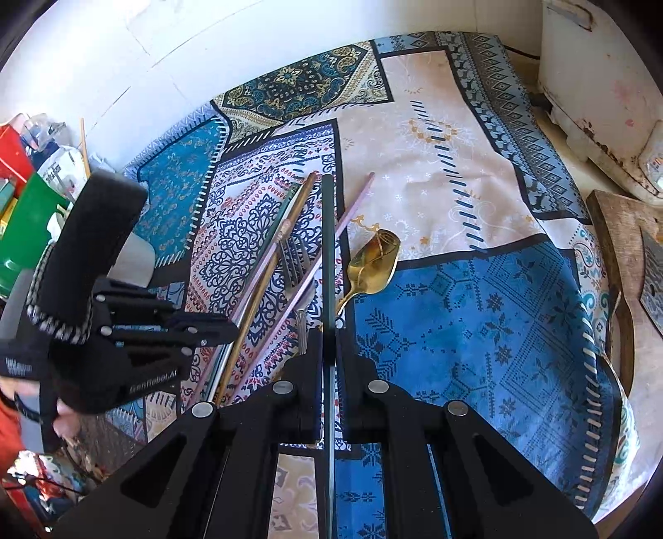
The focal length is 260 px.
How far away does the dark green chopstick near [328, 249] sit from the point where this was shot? about 12.8 cm
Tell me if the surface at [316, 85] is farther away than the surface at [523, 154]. yes
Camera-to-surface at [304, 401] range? about 7.3 cm
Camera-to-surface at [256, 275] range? about 21.2 cm
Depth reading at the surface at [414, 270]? about 17.6 cm
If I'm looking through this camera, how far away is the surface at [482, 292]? about 15.4 cm
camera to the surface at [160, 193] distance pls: about 34.1 cm
